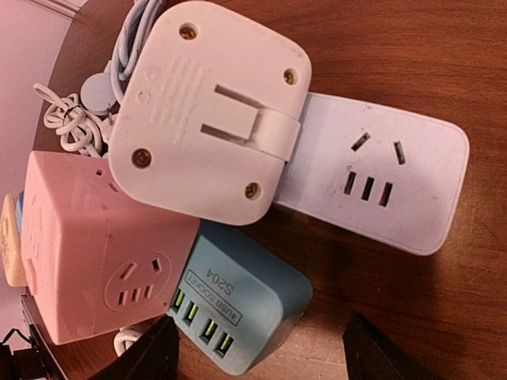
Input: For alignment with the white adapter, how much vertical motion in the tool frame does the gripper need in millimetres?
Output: 75 mm up
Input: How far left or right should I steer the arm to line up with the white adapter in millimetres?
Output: 15 mm to the left
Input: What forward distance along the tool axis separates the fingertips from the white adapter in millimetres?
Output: roughly 15 mm
